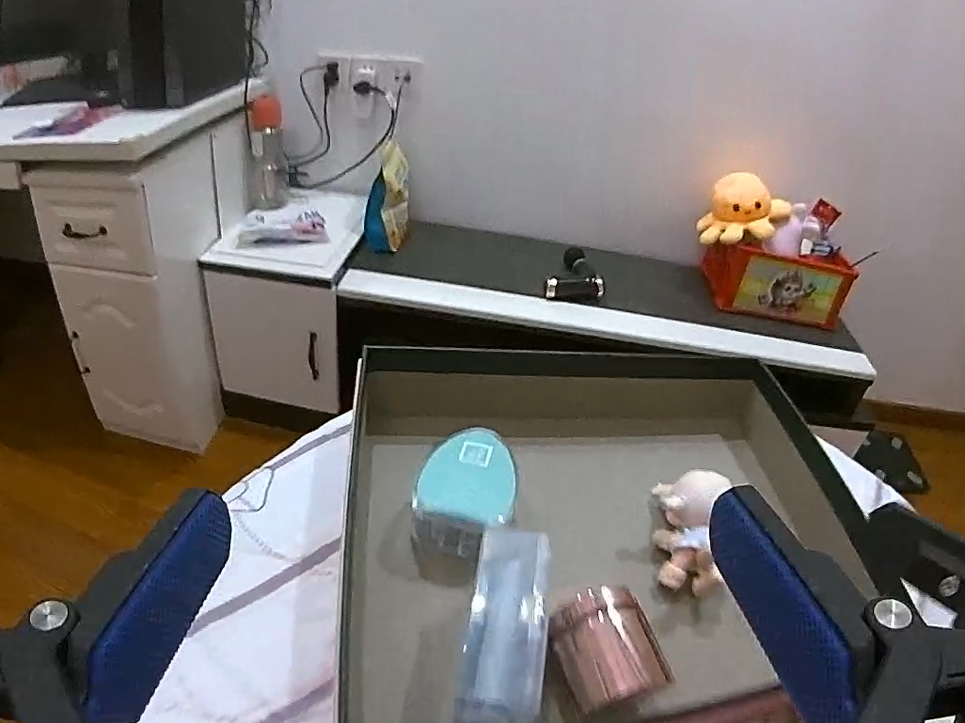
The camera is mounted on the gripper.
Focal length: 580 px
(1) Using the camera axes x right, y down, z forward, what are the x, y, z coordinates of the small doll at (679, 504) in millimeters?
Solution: [118, 99, 292]
